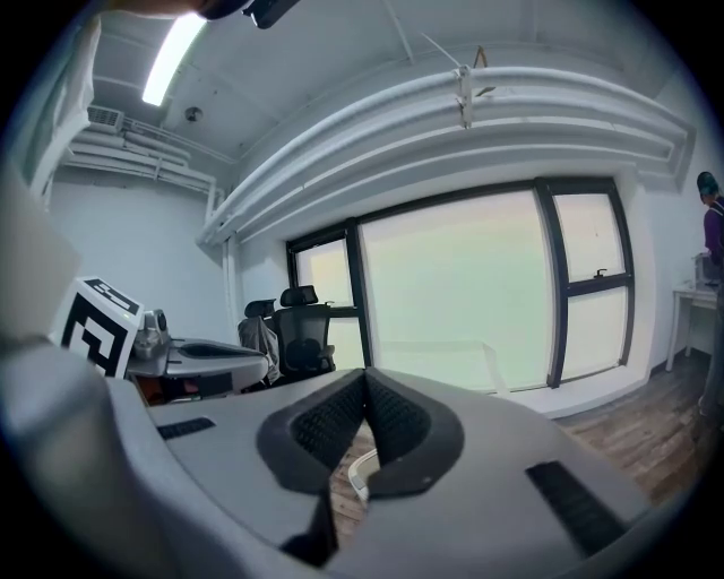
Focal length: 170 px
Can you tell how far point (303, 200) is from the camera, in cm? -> 154.3 centimeters
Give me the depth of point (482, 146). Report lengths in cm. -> 83.6 centimeters
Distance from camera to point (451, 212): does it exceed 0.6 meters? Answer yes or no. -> yes
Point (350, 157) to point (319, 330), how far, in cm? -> 135.6 centimeters
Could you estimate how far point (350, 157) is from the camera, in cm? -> 102.3 centimeters
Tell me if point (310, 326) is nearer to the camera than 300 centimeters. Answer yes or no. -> yes
